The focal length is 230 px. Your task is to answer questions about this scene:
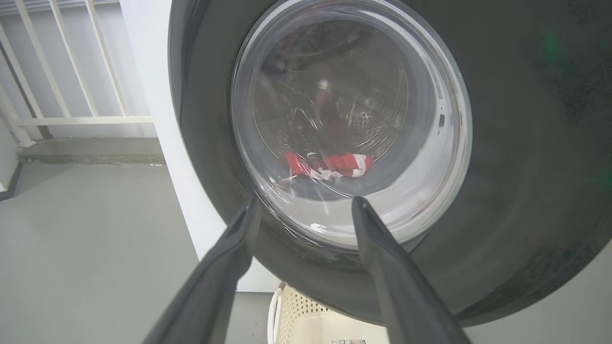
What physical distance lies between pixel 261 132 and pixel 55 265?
84.8 centimetres

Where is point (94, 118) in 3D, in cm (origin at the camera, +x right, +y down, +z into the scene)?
(-111.5, -35.4, 118.1)

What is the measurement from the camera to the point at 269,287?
0.60 metres

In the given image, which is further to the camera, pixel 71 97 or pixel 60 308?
pixel 71 97

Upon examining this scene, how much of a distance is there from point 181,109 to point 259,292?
50.2 cm

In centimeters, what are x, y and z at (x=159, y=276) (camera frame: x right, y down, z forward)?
(-43.4, 27.0, 67.9)

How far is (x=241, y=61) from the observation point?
351mm

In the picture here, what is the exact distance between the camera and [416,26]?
30.9 cm

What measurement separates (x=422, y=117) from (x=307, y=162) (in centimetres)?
22.6

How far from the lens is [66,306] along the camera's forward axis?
588 millimetres

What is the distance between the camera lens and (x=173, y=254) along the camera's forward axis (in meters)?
0.75

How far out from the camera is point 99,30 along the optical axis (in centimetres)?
98.3

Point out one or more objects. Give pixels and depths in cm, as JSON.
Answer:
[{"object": "white railing", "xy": [83, 120], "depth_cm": 118.8}]

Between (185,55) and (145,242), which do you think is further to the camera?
(145,242)

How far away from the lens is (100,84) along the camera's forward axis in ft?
3.69

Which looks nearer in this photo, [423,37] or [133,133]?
[423,37]

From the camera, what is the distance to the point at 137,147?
1343 mm

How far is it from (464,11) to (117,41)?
1.38 metres
